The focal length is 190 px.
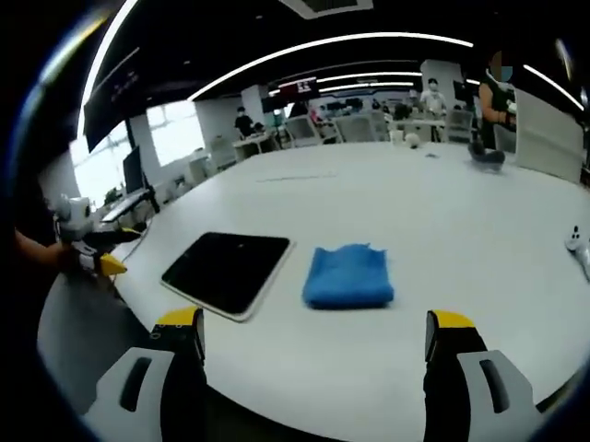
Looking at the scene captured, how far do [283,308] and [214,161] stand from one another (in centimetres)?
391.4

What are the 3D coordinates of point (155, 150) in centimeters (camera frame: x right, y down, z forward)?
(-409.6, -202.7, 377.9)

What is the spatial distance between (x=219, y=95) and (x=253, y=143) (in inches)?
142.73

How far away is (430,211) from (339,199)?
0.20 metres

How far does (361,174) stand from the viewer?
54.7 cm

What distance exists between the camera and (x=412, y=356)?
0.417 feet

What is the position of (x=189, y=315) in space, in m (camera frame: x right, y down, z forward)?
(-0.063, 0.049, 0.083)

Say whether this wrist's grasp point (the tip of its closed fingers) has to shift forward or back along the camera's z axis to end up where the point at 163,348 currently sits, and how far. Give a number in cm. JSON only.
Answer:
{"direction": "back", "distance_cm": 7.3}

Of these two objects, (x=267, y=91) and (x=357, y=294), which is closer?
(x=357, y=294)

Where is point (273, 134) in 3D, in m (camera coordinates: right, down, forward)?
(-0.776, -2.103, 4.123)

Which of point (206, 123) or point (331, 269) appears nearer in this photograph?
point (331, 269)

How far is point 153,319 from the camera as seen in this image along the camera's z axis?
0.670ft

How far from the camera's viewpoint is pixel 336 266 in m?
0.23

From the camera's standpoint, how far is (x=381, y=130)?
5.689 ft

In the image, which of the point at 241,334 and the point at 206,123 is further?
the point at 206,123

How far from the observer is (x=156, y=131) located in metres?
3.70

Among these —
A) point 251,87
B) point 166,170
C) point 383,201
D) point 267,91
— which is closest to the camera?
point 383,201

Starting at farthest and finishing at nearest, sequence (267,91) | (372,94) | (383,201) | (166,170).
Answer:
1. (267,91)
2. (372,94)
3. (166,170)
4. (383,201)

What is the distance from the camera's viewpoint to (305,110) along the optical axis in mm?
2215

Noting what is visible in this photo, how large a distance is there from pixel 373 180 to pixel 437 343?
48.0 cm

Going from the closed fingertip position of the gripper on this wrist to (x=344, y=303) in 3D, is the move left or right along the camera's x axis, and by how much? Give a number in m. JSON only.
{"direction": "right", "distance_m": 0.028}

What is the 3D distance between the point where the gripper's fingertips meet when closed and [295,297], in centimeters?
10.1

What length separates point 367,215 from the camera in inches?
13.60

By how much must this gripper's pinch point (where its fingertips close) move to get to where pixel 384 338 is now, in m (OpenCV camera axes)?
(0.064, 0.053, 0.026)

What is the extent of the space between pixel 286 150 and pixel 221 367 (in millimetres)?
1263

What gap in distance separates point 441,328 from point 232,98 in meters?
7.96

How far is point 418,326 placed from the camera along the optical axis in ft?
0.50
